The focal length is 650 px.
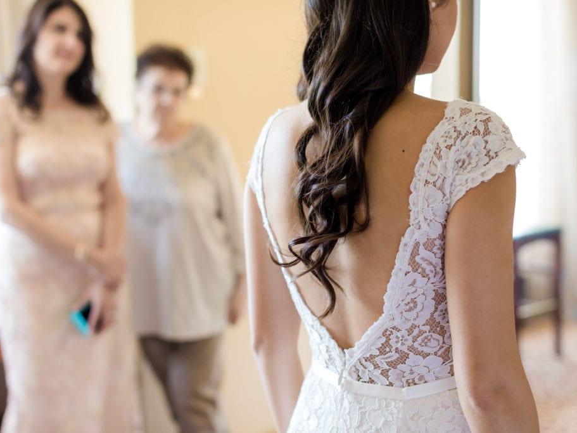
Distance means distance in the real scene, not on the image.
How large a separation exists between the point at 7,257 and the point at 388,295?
1.50 m

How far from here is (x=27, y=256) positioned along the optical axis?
1958 millimetres

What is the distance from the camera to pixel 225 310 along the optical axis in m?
2.37

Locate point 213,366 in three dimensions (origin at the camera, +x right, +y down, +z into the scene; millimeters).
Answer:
(-267, 534, 2344)

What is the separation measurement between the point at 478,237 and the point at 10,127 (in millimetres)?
1628

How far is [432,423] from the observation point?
85 cm

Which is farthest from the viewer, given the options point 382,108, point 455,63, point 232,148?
point 232,148

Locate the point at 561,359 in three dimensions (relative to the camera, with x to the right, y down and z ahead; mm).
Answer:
(702, 367, 1673)

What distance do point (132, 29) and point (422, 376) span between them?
1.87 metres

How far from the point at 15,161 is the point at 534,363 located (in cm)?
160

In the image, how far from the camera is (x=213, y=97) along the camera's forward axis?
2.48 metres

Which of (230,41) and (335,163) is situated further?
(230,41)

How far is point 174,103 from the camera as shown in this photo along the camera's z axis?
7.41 feet

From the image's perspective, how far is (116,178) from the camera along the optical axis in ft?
6.96

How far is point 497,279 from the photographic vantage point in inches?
28.7

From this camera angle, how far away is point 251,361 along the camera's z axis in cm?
266

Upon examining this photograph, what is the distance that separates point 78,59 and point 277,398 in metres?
1.42

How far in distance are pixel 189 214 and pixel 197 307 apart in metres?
0.33

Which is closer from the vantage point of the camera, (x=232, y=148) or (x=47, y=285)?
(x=47, y=285)

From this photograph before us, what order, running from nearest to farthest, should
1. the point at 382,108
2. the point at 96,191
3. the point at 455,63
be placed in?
the point at 382,108, the point at 455,63, the point at 96,191

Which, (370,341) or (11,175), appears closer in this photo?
(370,341)

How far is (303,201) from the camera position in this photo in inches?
33.7

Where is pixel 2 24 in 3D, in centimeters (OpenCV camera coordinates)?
(-107, -72, 246)
